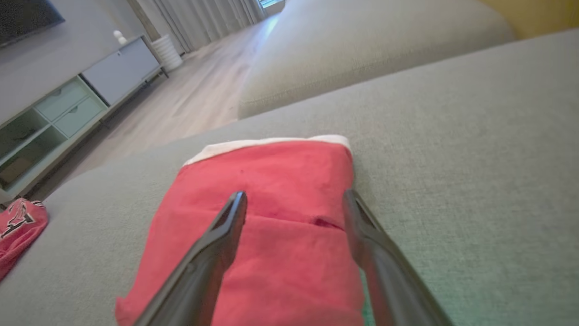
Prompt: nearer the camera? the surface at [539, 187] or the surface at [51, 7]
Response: the surface at [539, 187]

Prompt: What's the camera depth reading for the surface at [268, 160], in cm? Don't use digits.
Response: seventeen centimetres

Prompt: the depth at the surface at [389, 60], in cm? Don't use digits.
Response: forty-three centimetres

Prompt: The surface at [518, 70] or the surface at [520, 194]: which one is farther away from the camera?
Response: the surface at [518, 70]

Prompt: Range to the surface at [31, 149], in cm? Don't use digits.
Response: one hundred sixty-eight centimetres

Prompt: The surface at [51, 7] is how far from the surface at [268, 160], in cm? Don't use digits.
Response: three hundred ten centimetres

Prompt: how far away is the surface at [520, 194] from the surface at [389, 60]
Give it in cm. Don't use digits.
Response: thirty-six centimetres

